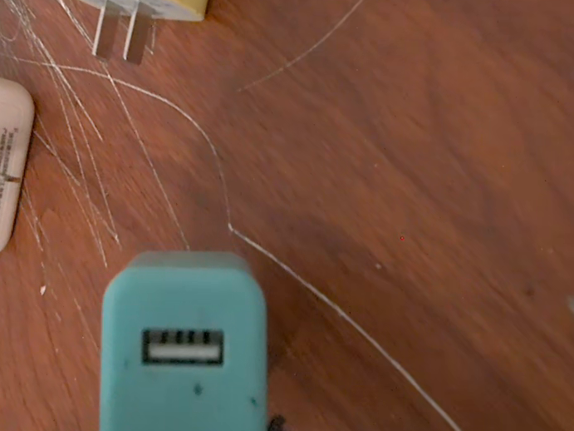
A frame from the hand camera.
Pick the nearer of the teal USB plug at (x=179, y=358) and the spot at pixel (x=125, y=205).
Options: the teal USB plug at (x=179, y=358) | the spot at pixel (x=125, y=205)
Answer: the teal USB plug at (x=179, y=358)
Tell which is farther away: the spot at pixel (x=128, y=148) or the spot at pixel (x=528, y=106).
Options: the spot at pixel (x=528, y=106) | the spot at pixel (x=128, y=148)
Answer: the spot at pixel (x=128, y=148)
How much distance separates the camera from the spot at pixel (x=466, y=131)?
Options: 7.2 inches | 1.9 inches | 2.9 inches | 4.6 inches
Answer: 4.6 inches
How much distance separates the camera from the spot at pixel (x=169, y=366)?
Options: 5.2 inches | 2.0 inches | 3.2 inches
Answer: 3.2 inches
Guess how far the spot at pixel (x=466, y=207) is from the lens.
Options: 8.1 inches | 4.6 inches
Answer: 4.6 inches
Give the depth of the spot at pixel (x=198, y=5) relative to the camera.
Options: 7.7 inches | 5.5 inches
Answer: 5.5 inches
